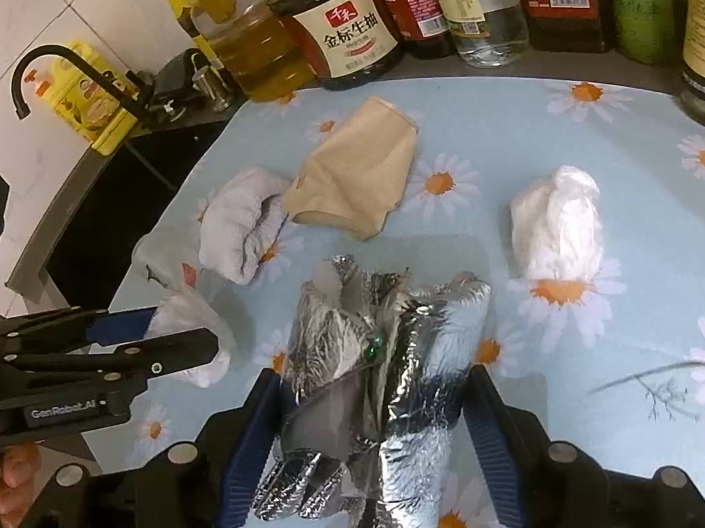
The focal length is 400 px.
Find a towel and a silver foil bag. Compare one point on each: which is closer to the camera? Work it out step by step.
Towel: pixel (244, 218), depth: about 26.5 cm
Silver foil bag: pixel (379, 356), depth: about 8.9 cm
Comparison: 8.9 < 26.5
Closer: silver foil bag
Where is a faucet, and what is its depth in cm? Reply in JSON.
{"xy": [129, 102], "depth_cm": 58.7}
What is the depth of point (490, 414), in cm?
9.1
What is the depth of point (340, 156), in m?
0.23
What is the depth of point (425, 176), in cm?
25.9
